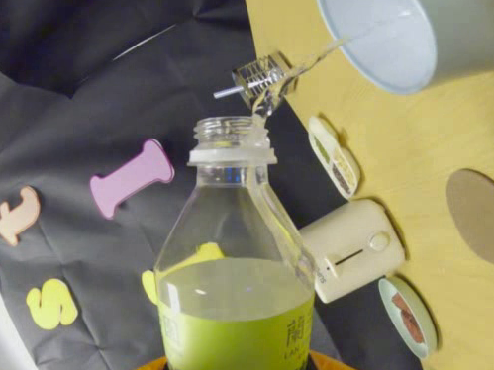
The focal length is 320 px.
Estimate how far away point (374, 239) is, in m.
0.488
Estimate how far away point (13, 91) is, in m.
0.724
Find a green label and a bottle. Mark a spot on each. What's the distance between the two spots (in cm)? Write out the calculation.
Green label: pixel (238, 360), depth ≈ 9.8 cm
Bottle: pixel (234, 271), depth ≈ 9.9 cm
Gap in the image plane ≈ 3.5 cm
Depth gap = 9.9 - 9.8 = 0.1 cm
Total distance = sqrt(gap in the image plane^2 + depth gap^2) = sqrt(3.5^2 + 0.1^2) = 3.5 cm
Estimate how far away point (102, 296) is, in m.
0.940
